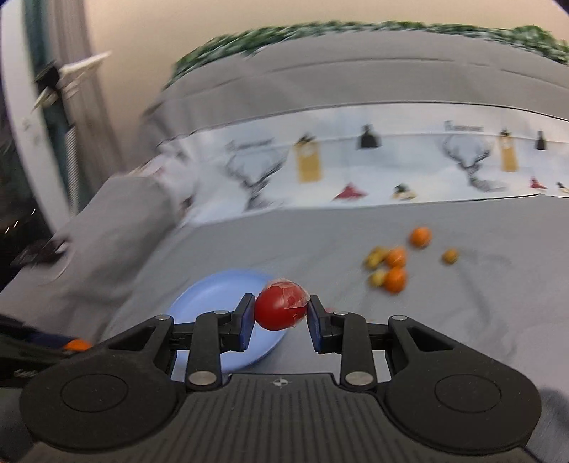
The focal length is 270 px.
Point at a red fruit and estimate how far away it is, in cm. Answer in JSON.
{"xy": [280, 309], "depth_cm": 13.3}
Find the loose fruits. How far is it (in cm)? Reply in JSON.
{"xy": [395, 263], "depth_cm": 41.5}
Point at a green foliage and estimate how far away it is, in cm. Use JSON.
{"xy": [320, 30], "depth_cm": 60.3}
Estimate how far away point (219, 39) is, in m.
0.685
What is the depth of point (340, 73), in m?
0.600
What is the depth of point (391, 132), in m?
0.625
